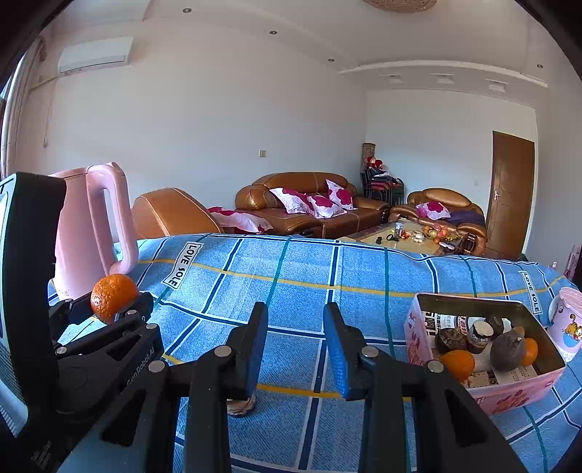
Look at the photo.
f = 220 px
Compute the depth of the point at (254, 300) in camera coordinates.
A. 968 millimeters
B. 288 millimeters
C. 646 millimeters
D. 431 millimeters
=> B
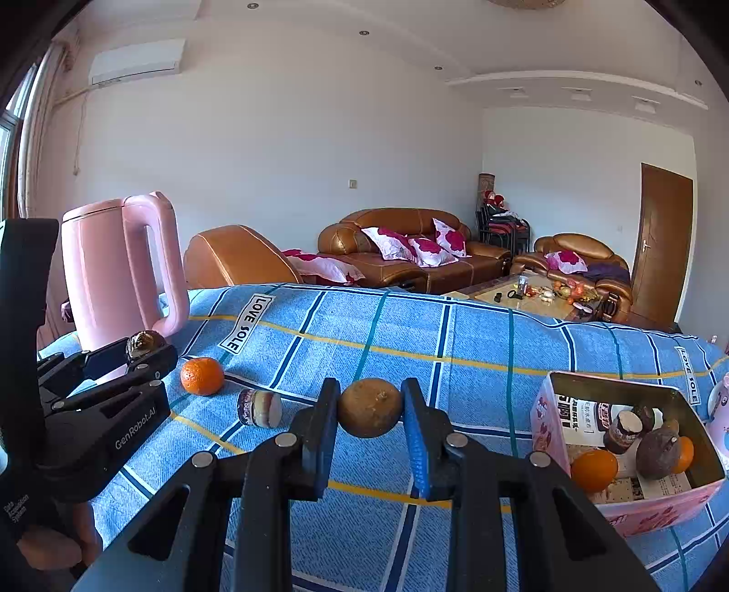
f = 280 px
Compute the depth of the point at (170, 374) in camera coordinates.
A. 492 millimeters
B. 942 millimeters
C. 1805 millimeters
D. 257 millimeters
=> D
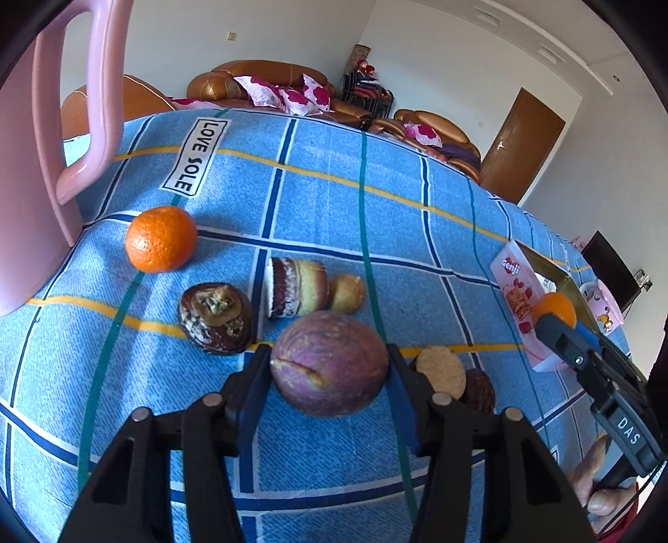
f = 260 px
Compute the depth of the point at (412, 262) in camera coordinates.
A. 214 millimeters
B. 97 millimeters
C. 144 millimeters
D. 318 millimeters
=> A
